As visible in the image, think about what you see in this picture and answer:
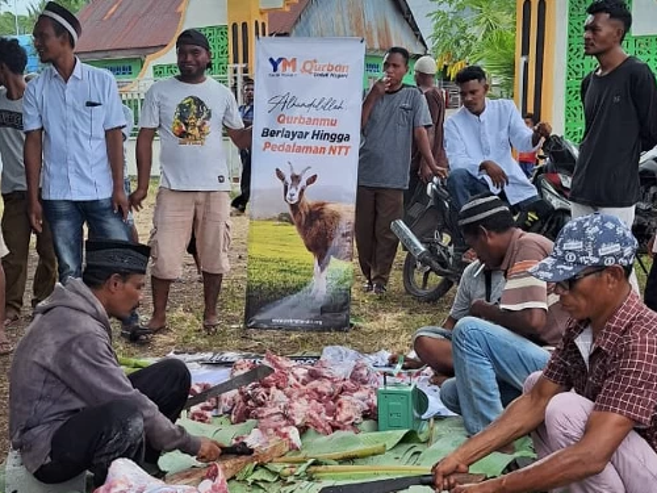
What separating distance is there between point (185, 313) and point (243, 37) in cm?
901

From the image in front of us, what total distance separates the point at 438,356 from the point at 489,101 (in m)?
3.25

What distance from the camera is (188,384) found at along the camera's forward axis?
4.19 meters

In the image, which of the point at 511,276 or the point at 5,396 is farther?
the point at 5,396

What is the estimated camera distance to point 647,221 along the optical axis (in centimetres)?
886

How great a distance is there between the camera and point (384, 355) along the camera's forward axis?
601cm

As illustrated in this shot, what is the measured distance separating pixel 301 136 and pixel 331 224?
0.66 m

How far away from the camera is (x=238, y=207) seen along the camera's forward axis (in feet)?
44.9

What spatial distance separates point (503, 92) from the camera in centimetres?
1638

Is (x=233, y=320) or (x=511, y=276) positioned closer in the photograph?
(x=511, y=276)

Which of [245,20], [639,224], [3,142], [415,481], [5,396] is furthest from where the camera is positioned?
[245,20]

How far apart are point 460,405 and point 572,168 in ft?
16.2

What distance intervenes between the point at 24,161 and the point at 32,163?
33 centimetres

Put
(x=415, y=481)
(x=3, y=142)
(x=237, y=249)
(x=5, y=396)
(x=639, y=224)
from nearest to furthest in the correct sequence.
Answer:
(x=415, y=481)
(x=5, y=396)
(x=3, y=142)
(x=639, y=224)
(x=237, y=249)

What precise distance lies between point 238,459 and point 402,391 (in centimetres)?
92

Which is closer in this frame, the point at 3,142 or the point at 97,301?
the point at 97,301

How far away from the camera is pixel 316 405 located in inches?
184

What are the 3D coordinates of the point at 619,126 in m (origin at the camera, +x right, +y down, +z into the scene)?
(1.78, -0.73, 5.74)

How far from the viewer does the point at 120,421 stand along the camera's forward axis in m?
3.39

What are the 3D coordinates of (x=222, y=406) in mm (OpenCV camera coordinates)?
(-559, 848, 4906)

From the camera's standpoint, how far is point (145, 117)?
21.2ft

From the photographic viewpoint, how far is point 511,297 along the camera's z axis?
13.7 ft

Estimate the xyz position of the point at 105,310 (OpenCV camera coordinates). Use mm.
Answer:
(-871, 252, 3617)
